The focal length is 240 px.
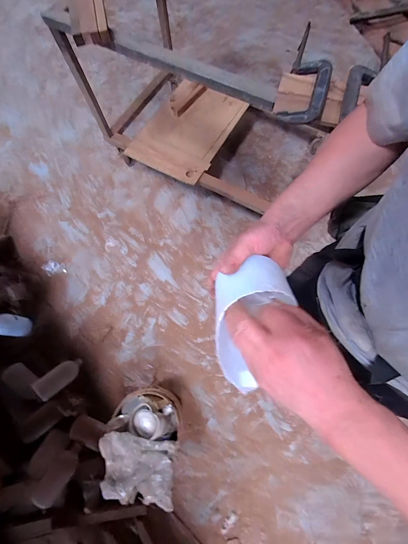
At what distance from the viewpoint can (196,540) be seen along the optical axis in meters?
0.956

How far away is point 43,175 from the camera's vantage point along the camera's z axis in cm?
142.7

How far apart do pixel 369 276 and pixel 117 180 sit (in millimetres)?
1511

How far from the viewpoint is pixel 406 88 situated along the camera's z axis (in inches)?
10.24

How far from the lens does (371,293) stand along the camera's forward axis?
10.66 inches

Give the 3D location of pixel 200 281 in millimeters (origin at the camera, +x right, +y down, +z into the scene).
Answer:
(-19, 53, 1292)

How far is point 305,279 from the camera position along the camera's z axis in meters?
0.471

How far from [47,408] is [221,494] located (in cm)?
81.8

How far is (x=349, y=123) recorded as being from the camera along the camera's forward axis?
329 millimetres

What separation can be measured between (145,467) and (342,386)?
2.707 ft

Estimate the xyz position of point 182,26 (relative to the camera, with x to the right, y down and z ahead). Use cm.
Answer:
(-16.6, -191.4, 190.6)

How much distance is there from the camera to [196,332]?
123.0 cm

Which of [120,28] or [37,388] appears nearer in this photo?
[37,388]

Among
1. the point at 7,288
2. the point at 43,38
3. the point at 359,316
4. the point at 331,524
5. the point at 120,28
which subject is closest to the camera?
the point at 359,316

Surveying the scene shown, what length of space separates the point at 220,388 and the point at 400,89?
1145mm

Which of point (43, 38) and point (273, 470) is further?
point (43, 38)

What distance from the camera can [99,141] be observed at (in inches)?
59.07

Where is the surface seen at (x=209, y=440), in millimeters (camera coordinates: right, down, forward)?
(22, 740, 1073)

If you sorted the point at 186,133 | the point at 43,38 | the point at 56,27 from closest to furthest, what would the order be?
the point at 56,27
the point at 186,133
the point at 43,38

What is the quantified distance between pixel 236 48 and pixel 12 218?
1983 millimetres

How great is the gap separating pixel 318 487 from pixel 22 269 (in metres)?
1.729

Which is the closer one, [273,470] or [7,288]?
[273,470]

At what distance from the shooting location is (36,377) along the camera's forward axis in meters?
1.124
